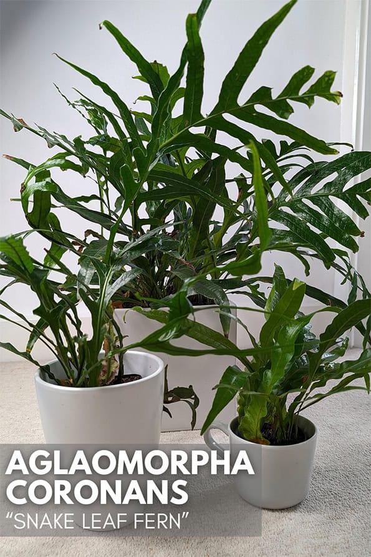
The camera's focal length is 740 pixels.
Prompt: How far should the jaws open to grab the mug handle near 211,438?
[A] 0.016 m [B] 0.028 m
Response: B

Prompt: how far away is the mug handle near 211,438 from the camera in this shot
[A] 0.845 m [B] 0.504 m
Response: A

